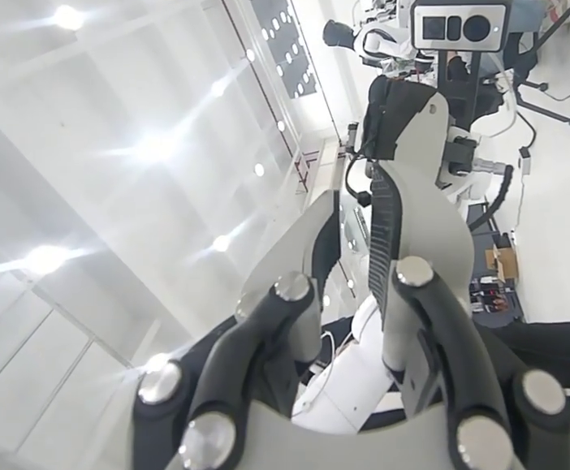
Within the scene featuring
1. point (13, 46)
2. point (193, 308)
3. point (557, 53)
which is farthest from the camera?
point (193, 308)

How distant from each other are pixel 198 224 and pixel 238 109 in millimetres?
2129

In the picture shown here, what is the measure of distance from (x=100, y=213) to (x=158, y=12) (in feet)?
9.73

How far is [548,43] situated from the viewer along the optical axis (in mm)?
1879

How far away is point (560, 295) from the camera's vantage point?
2831 millimetres

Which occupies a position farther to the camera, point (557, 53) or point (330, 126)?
point (330, 126)

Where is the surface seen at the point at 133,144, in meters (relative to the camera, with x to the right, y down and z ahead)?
(-1.863, -1.186, 4.886)

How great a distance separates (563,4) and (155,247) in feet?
15.79

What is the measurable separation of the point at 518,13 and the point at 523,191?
6.896ft

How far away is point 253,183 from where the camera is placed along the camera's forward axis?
6.32 m

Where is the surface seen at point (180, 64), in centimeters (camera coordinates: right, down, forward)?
(-148.2, -251.8, 533.6)

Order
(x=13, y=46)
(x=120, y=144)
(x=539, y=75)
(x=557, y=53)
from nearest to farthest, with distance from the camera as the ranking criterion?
(x=557, y=53) → (x=539, y=75) → (x=13, y=46) → (x=120, y=144)

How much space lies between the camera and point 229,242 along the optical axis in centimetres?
587.7

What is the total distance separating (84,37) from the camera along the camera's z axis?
446.7cm

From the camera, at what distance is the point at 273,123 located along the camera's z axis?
7.32m

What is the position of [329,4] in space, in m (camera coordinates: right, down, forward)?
(0.817, -4.295, 6.162)

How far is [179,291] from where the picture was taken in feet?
17.11

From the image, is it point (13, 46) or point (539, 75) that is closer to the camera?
point (539, 75)

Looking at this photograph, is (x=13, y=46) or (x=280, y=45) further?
(x=280, y=45)

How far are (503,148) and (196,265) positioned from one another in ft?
13.95

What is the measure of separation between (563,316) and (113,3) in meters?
6.17

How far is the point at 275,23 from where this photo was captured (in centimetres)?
666.5

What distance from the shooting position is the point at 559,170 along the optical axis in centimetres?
220.5
